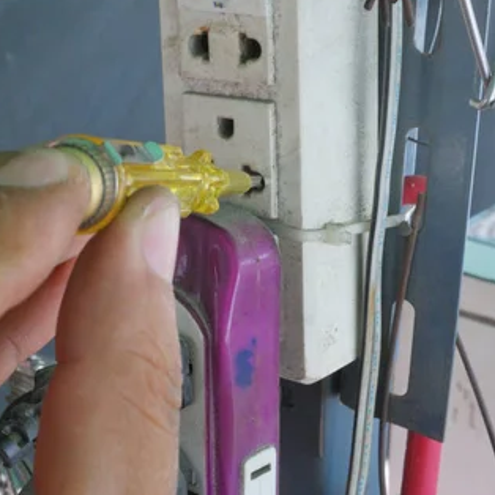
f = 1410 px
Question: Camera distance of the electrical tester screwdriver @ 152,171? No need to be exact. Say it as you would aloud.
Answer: Fifteen inches.

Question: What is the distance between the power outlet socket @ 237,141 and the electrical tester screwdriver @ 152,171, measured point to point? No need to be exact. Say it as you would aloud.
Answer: Two inches.

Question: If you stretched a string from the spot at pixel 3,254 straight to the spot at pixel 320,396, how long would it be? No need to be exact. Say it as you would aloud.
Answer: Six inches.

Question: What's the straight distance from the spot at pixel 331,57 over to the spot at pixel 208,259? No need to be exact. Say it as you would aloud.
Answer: Three inches.

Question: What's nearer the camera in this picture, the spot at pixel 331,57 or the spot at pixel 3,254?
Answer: The spot at pixel 3,254.

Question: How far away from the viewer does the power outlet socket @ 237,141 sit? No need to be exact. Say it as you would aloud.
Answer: Sixteen inches.

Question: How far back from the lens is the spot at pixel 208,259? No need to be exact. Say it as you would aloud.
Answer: Sixteen inches.

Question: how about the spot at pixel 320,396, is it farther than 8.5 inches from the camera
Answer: Yep.

